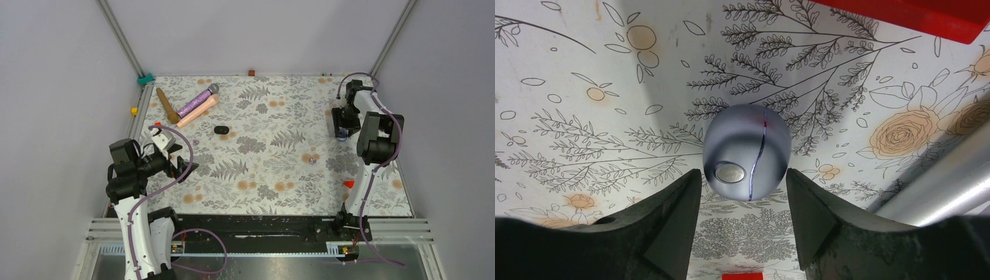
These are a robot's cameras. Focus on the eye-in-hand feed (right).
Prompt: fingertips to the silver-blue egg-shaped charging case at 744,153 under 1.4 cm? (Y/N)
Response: N

